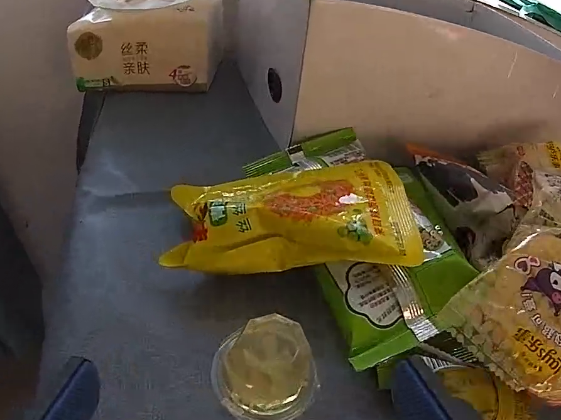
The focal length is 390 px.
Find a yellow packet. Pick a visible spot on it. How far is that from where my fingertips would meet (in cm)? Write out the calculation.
Where the fingertips would meet: at (247, 352), depth ≈ 13.1 cm
Yellow packet: at (351, 211), depth ≈ 16.5 cm
Ahead = object depth − fingertip depth = 16.5 − 13.1 = 3.4 cm
Right of the fingertips ≈ 4.5 cm
Down from the fingertips ≈ -5.2 cm
Distance = √(ahead² + right² + down²) = √(3.4² + 4.5² + (-5.2)²) = 7.7 cm
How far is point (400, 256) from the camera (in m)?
0.151
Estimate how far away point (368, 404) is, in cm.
15.5
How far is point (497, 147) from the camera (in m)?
0.258
